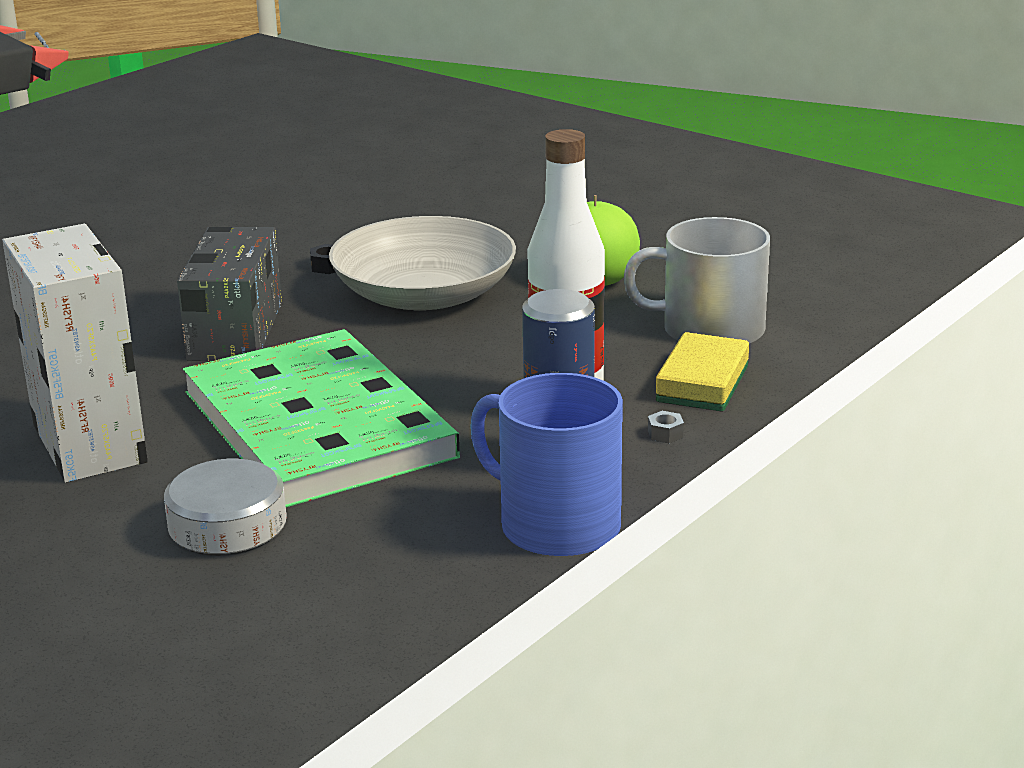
[INFO] distance from the nut located at (665, 426) to point (462, 237): 0.40 m
[INFO] distance from the can located at (225, 507) to the box located at (229, 292): 0.30 m
[INFO] distance from the mug located at (556, 464) to point (316, 284): 0.53 m
[INFO] distance from point (395, 163) to point (213, 256): 0.47 m
[INFO] distance from point (325, 414) to point (515, 420): 0.23 m
